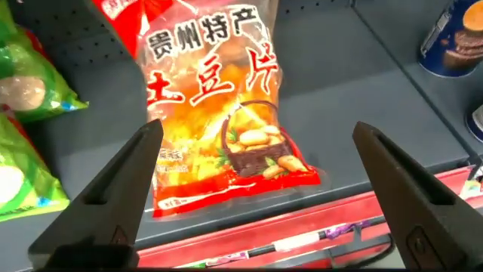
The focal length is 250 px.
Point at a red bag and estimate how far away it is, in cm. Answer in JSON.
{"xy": [219, 113], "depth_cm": 24.3}
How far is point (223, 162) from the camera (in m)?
0.247
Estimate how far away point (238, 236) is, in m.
0.266
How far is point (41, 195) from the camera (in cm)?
28.2
